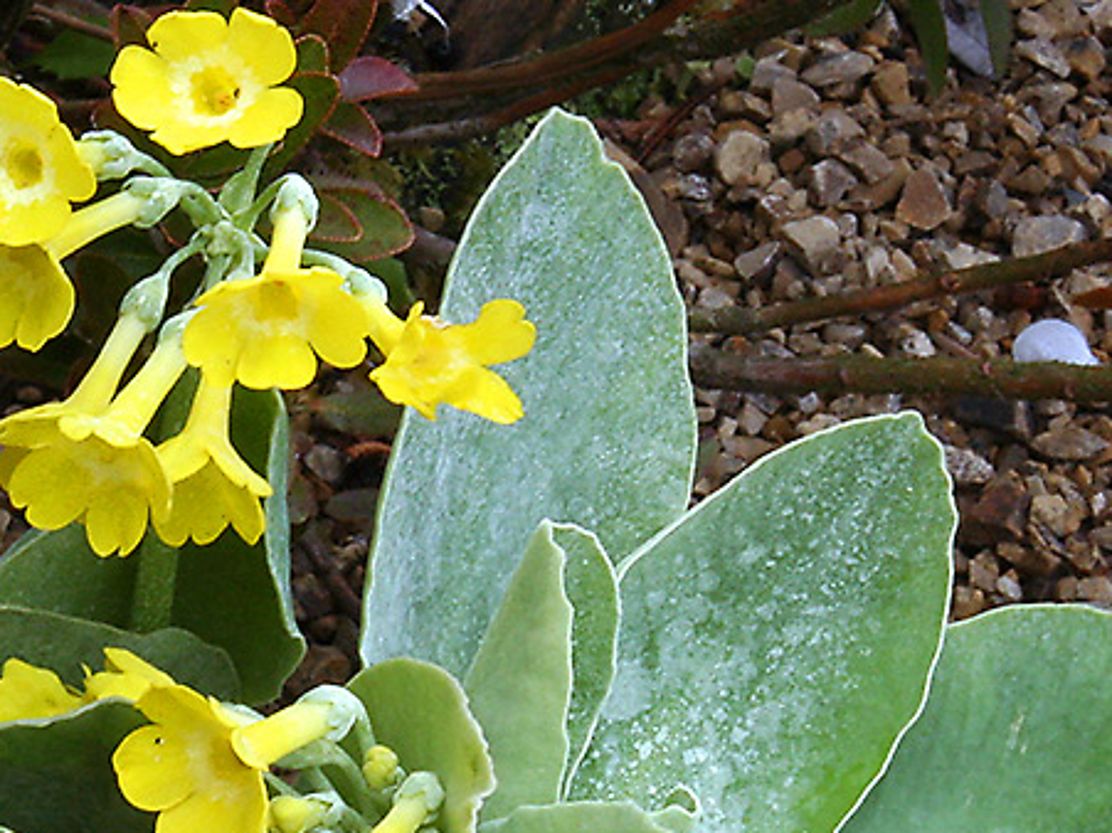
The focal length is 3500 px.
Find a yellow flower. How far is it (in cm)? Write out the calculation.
Location: (208, 772)
Opposite edges: (156, 814), (306, 701)
Span in pixels = √((306 − 156)² + (814 − 701)²) = 188 px
Real span ≈ 2.4 cm
Distance from the camera = focal length × real span / span in pixels = 3500 × 2.4 / 188 = 44.7 cm
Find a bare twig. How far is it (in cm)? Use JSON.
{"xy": [1058, 257], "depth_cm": 62.6}
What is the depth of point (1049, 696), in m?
0.512
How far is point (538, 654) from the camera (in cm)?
46.6
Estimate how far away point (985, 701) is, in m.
0.518
